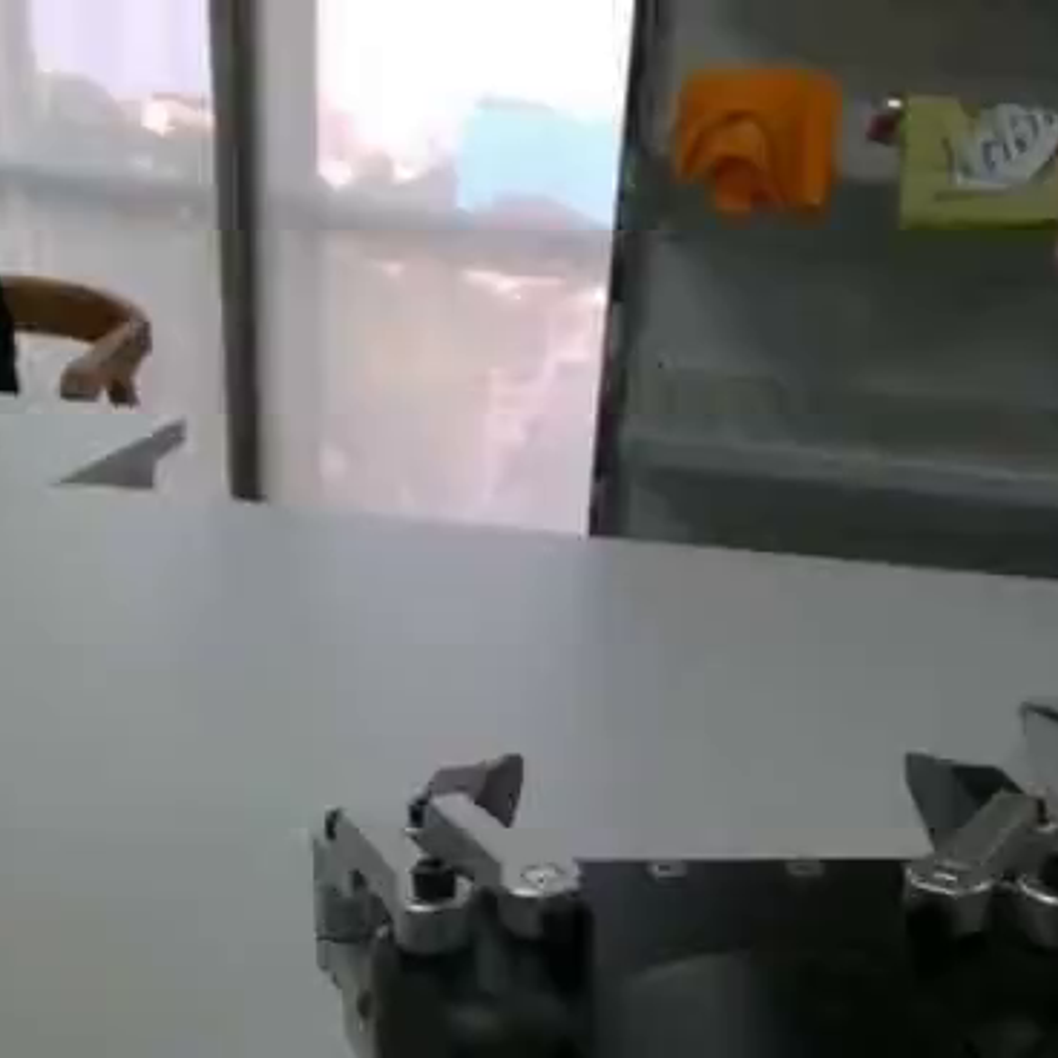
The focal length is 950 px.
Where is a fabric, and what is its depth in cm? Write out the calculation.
Location: (757, 116)
Endpoints: (674, 142), (832, 142)
Apparent span = 832 - 674 = 158 px
Real span ≈ 17.9 cm
Depth = focal length × real span / apparent span = 950 × 17.9 / 158 = 107.6 cm
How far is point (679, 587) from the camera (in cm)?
58.1
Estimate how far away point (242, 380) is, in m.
1.78
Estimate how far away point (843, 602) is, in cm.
59.0
